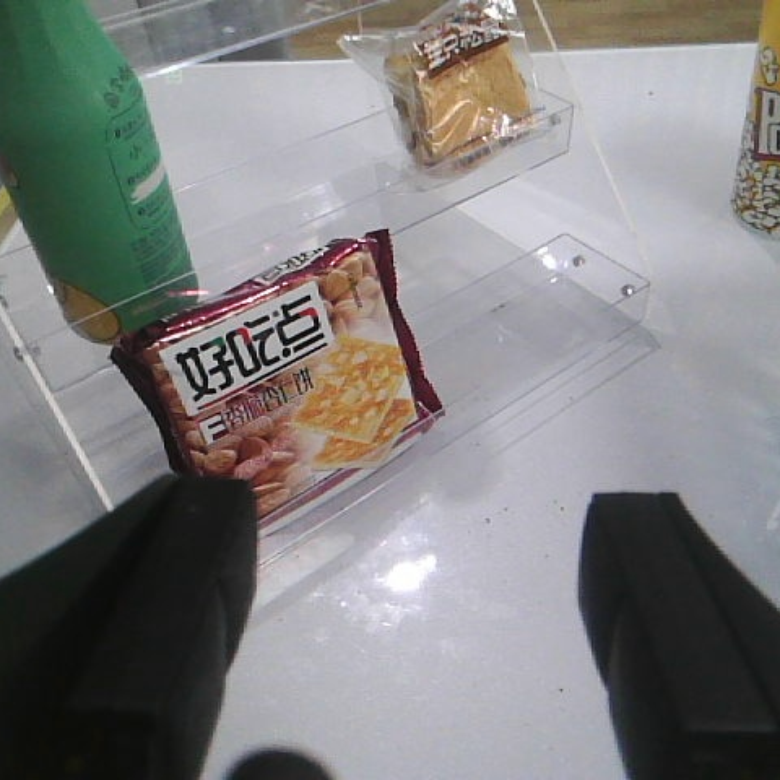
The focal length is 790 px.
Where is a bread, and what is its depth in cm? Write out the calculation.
Position in the image: (465, 91)
Opposite edges: (392, 105), (529, 58)
Apparent size = √((529 - 392)² + (105 - 58)²) = 145 px
Real size ≈ 8.7 cm
Distance from the camera = focal length · real size / apparent size = 790 · 8.7 / 145 = 47.4 cm
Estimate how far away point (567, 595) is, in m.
0.390
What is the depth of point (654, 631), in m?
0.083
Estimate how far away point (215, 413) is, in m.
0.367
